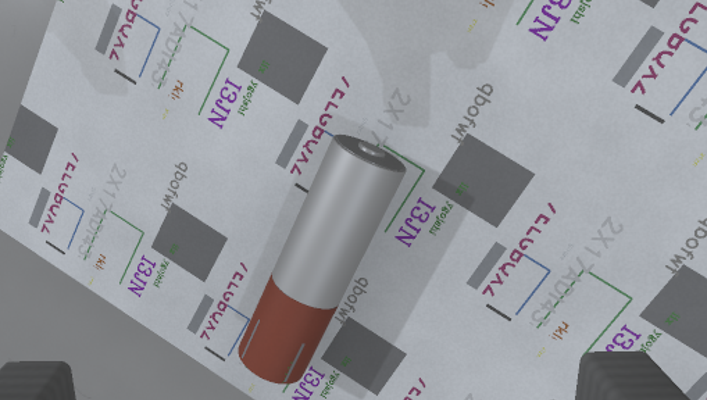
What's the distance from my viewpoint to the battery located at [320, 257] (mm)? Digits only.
169
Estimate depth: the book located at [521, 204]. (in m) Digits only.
0.176
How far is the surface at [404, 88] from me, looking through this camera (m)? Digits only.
0.176
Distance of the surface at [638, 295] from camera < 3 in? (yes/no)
no
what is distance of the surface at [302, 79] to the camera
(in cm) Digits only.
18.1
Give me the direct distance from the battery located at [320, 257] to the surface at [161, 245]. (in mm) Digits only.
62
